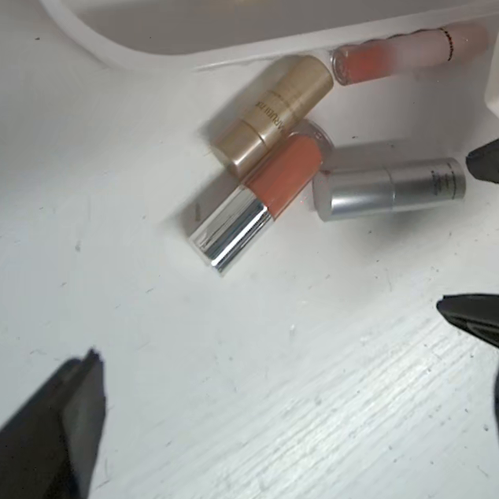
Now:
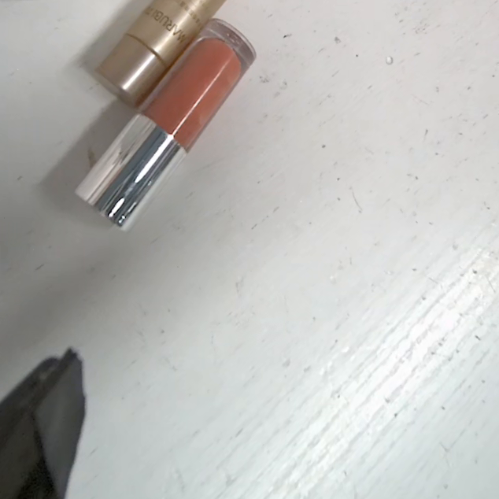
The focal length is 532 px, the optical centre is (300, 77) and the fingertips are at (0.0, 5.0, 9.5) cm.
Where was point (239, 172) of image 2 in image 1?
[305, 241]
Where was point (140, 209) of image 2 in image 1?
[237, 263]
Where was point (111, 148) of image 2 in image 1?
[219, 209]
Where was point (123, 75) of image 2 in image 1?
[235, 153]
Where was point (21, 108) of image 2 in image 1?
[154, 161]
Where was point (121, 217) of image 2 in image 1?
[221, 266]
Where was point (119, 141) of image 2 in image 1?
[225, 204]
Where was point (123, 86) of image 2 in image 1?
[234, 161]
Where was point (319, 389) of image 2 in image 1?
[340, 428]
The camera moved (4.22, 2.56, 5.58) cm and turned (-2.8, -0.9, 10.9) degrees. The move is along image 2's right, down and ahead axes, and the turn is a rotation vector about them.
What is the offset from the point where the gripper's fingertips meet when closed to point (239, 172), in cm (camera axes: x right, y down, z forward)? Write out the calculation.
Match in image 1: (305, 241)
Lens distortion: small
With the camera's turn undone = (305, 241) rotated by (2.8, 0.9, -10.9) degrees = (341, 209)
Parallax in x = 341 - 239 = 102 px
Pixels from centre = 341 - 300 = 41 px
Depth = (focal length * move right - pixels from centre * move ahead) / parallax = (532 * 4.22 - 41 * 5.58) / 102 = (2245.04 - 228.78) / 102 = 2016.26 / 102 = 19.8 cm
Right of the camera ≈ -2.3 cm
Down from the camera ≈ 3.3 cm
Offset = (right, down, depth) - fingertips = (-2.3, 3.3, 19.8) - (0.0, 5.0, 9.5) = (-2.3, -1.7, 10.3) cm
Between the fingers? no
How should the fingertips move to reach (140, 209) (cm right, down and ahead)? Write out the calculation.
Match in image 1: (237, 263)
Lens distortion: small
With the camera's turn undone = (237, 263) rotated by (2.8, 0.9, -10.9) degrees = (280, 242)
Parallax in x = 280 - 140 = 140 px
Pixels from centre = 280 - 300 = -20 px
Depth = (focal length * move right - pixels from centre * move ahead) / parallax = (532 * 4.22 - (-20) * 5.58) / 140 = (2245.04 - (-111.6)) / 140 = 2356.64 / 140 = 16.8 cm
Right of the camera ≈ -5.1 cm
Down from the camera ≈ 3.9 cm
Offset = (right, down, depth) - fingertips = (-5.1, 3.9, 16.8) - (0.0, 5.0, 9.5) = (-5.1, -1.1, 7.3) cm
Between the fingers? no
